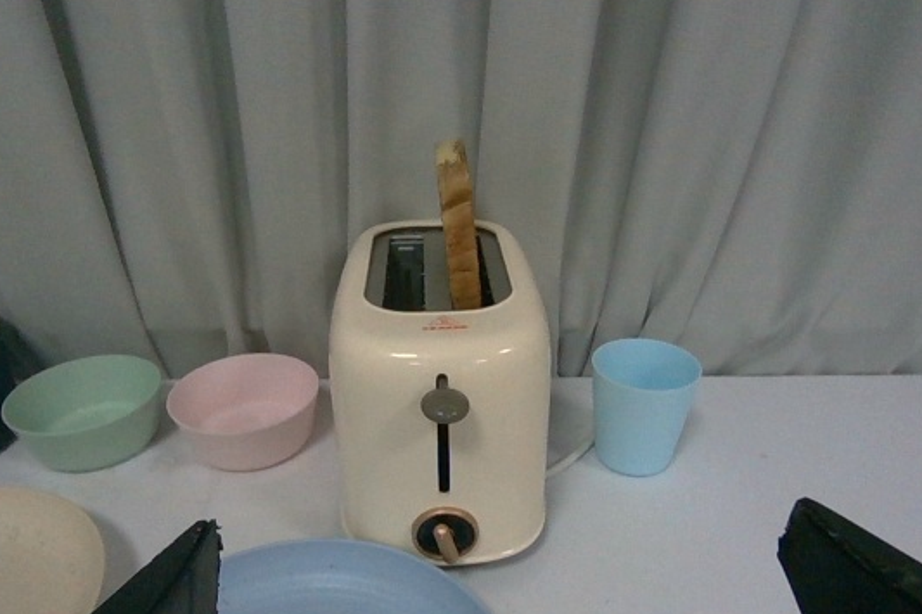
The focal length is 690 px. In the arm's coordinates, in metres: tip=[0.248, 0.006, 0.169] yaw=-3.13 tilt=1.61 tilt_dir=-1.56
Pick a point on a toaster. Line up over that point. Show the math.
Toaster: at (441, 388)
Where the gripper would land: below the picture
Error right in the picture: about 0.001 m
Error up in the picture: about 0.235 m
Picture right, in the arm's axes = (cos(yaw), sin(yaw)) = (cos(-3.13), sin(-3.13)) = (-1.000, -0.012)
Picture up, in the arm's axes = (-sin(yaw), cos(yaw)) = (0.012, -1.000)
Move = error right * picture right + error up * picture up = 0.001 * (-1.000, -0.012) + 0.235 * (0.012, -1.000) = (0.002, -0.235) m
Target = tip + move = (0.248, 0.006) + (0.002, -0.235) = (0.250, -0.229) m
Length of the move = sqrt(0.002^2 + (-0.235)^2) = 0.235 m
Lined up before the move (within 0.02 m)? 0.235 >= 0.02, so no
